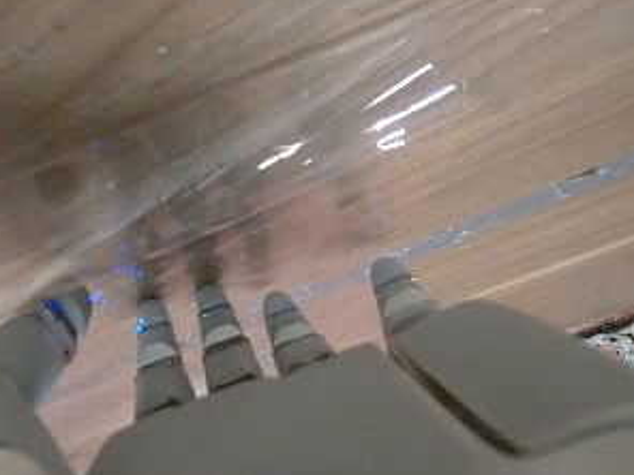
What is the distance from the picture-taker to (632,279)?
416mm

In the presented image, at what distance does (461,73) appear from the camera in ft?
0.529

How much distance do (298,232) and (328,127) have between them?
0.051 metres

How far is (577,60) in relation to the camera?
0.178 m

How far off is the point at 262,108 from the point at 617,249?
0.933 ft

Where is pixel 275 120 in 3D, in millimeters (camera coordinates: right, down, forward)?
(-13, -31, 145)

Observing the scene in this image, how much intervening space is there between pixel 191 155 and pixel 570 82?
4.94 inches

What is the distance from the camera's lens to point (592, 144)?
227 mm

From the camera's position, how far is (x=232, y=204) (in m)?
0.166

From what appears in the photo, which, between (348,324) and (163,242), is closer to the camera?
(163,242)

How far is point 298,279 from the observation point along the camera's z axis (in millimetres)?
220

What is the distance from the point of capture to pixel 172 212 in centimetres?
15.7

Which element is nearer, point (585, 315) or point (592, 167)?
point (592, 167)

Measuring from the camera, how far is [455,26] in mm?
145

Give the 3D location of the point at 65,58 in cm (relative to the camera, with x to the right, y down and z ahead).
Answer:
(-5.7, -3.8, 10.0)

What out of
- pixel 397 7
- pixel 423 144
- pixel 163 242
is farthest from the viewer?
pixel 423 144

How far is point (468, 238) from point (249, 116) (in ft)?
0.503

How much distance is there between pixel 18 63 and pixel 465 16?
11.4 cm

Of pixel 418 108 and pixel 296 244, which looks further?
pixel 296 244

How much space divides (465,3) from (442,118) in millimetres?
41

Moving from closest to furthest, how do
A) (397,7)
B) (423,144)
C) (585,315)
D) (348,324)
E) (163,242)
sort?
(397,7) < (163,242) < (423,144) < (348,324) < (585,315)

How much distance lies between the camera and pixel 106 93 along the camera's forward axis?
112 millimetres

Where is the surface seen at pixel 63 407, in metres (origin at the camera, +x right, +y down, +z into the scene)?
(-0.154, 0.097, 0.259)
